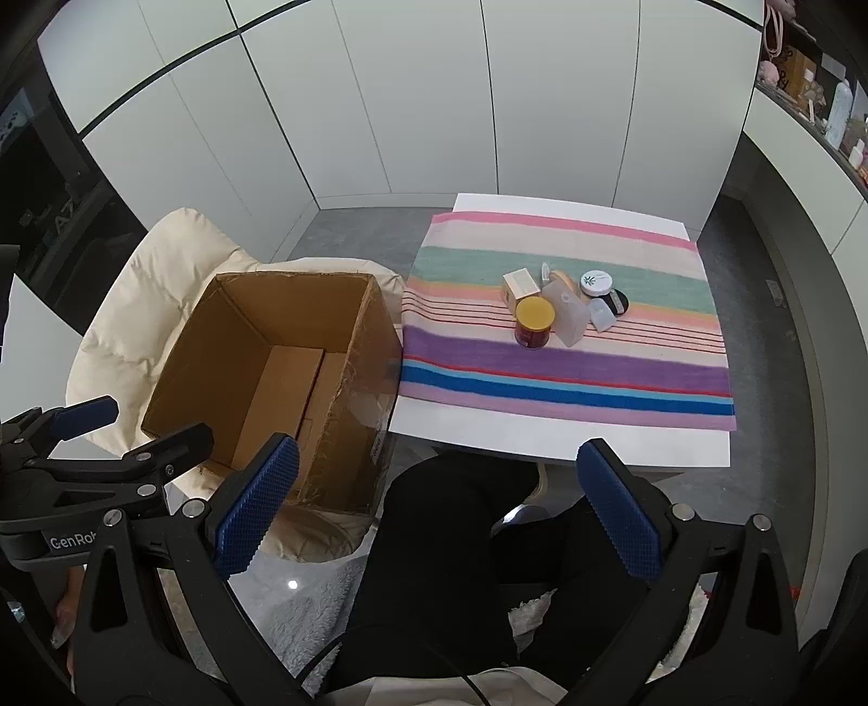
Is a gripper opening of 10 cm wide enough to fit around the yellow lid near <535, 312>? Answer: Yes
How far should the multicoloured striped cloth near <658, 369> move left/right, up/down and forward/back, in the camera's frame, to reach where the yellow lid near <535, 312> is? (Unit: centimetres) Answer: Left by 21.2 cm, up by 8.4 cm, forward by 1.4 cm
